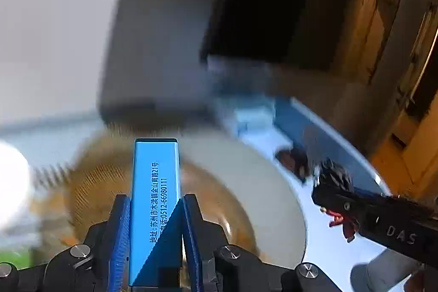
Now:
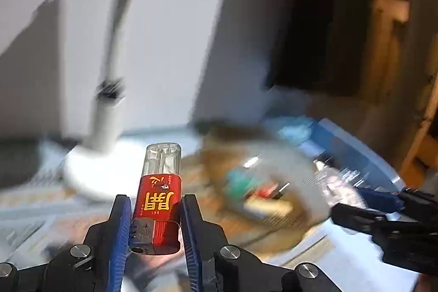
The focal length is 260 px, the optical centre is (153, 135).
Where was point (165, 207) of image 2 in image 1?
moved
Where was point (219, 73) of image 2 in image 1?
[135, 41]
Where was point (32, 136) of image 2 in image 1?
out of view
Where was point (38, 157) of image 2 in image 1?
out of view
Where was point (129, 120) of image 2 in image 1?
[8, 113]
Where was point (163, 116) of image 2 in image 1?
[55, 104]
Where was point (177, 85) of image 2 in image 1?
[69, 61]
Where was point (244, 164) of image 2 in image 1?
hidden
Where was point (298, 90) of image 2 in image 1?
[255, 67]
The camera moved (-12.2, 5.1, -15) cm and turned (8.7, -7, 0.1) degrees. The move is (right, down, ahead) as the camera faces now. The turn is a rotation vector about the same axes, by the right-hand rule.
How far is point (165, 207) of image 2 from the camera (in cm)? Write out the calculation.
In image 1: it moved, so can't triangulate
Estimated depth ≈ 12.2 cm
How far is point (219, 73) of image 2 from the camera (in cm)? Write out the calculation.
In image 1: (135, 41)
Lens distortion: too large to triangulate
Estimated depth ≈ 53.9 cm
